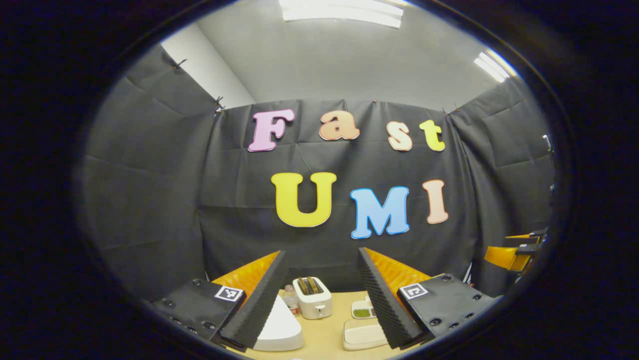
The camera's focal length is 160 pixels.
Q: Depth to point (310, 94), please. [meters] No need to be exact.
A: 2.53 meters.
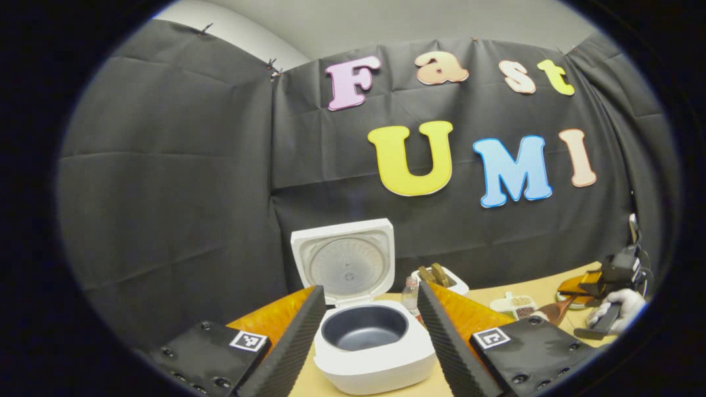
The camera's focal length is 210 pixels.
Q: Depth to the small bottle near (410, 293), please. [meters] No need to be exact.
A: 0.57 meters.
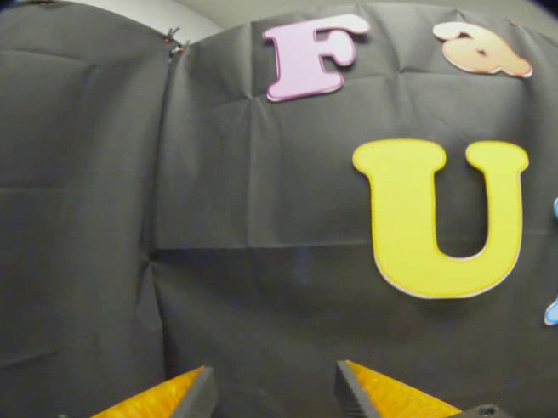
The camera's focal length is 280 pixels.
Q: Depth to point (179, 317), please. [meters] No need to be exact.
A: 0.66 meters.
